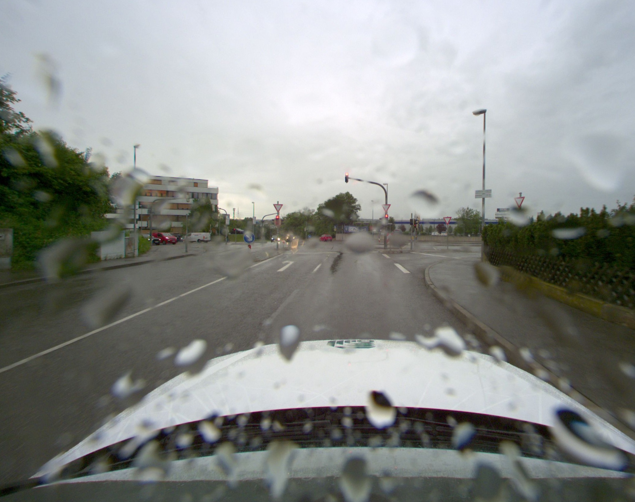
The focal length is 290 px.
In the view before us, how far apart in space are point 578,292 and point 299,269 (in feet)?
30.3

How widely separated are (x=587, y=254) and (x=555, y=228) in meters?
0.99

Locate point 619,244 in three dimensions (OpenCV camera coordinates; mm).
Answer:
(4790, -93, 4112)

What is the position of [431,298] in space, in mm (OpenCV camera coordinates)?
(2664, 1082, 6573)

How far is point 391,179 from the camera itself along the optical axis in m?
24.3

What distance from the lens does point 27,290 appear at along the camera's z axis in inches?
349

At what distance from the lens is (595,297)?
4423mm

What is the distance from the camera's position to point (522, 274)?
22.0 feet

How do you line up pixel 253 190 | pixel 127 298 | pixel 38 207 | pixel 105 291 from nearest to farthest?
pixel 127 298 → pixel 105 291 → pixel 38 207 → pixel 253 190

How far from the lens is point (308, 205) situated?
1010 inches

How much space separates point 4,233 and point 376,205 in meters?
19.1

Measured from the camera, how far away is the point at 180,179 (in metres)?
80.9

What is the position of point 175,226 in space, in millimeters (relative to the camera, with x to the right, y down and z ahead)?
(-37198, -6817, 81415)

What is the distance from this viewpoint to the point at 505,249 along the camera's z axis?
762cm

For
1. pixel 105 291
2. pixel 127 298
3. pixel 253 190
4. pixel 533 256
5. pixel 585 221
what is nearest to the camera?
pixel 585 221

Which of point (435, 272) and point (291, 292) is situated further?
point (435, 272)

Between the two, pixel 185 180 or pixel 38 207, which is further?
pixel 185 180

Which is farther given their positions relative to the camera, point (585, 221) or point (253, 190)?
point (253, 190)

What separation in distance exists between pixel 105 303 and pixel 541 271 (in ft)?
31.5

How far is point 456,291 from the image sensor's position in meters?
6.47

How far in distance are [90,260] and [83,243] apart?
3.00 ft

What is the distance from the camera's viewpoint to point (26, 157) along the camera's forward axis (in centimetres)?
1501

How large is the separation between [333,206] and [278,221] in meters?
53.3
